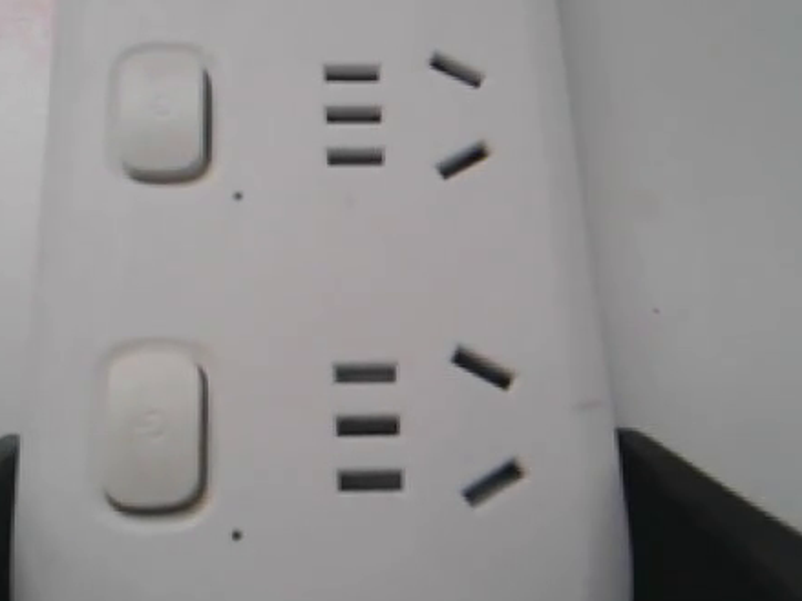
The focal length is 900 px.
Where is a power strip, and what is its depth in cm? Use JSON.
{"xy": [318, 505], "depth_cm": 9.8}
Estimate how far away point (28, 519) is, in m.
0.097
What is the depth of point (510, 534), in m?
0.098
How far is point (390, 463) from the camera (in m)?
0.100
